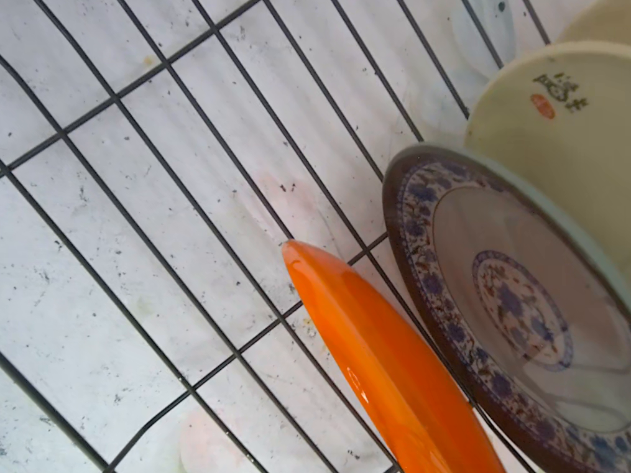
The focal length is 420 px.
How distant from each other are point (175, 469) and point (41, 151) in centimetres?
16.4

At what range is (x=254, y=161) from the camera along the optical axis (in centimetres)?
22.6

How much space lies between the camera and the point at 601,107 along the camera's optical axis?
0.398 ft

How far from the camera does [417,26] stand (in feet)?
0.73

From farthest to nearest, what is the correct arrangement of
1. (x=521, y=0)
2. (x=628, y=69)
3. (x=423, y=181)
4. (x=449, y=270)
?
(x=521, y=0)
(x=449, y=270)
(x=423, y=181)
(x=628, y=69)

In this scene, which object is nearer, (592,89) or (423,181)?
(592,89)

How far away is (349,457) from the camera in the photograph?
9.20 inches

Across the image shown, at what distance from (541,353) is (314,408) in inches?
5.20

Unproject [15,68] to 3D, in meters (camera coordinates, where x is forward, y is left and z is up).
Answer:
(0.229, 0.132, 0.070)

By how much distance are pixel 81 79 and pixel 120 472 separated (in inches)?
7.30

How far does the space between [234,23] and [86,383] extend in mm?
184

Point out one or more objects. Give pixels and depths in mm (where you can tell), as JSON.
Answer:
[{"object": "orange plate", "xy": [410, 404]}, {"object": "blue-patterned plate", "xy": [533, 328], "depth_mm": 149}]

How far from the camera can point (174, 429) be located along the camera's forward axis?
235 mm

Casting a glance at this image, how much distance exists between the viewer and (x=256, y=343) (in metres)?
0.23

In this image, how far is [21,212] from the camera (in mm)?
232

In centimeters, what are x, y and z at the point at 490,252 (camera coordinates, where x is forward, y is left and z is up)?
(15.2, -6.8, -0.6)

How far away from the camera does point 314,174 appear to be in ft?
0.74
